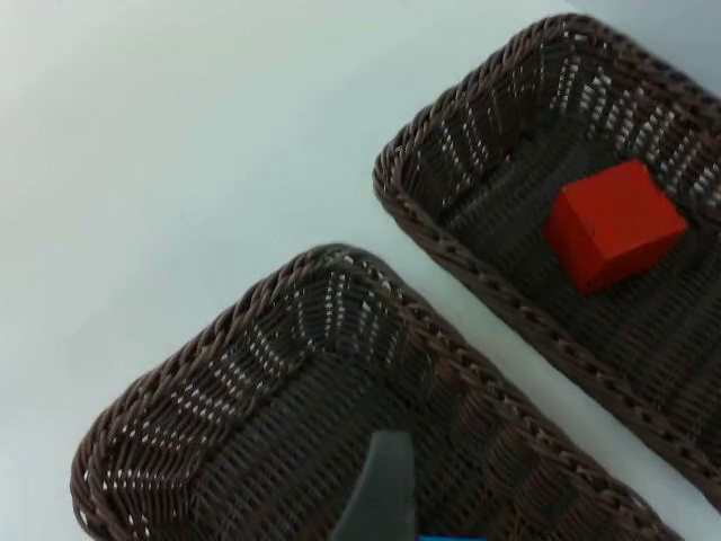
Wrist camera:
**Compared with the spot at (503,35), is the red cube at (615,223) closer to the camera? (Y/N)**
Y

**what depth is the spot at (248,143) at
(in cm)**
47.6 cm

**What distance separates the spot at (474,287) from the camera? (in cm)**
35.6 cm

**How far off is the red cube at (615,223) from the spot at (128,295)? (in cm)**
28.9 cm

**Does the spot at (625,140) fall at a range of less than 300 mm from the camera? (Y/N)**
N

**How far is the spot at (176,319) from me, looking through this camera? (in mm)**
423 mm

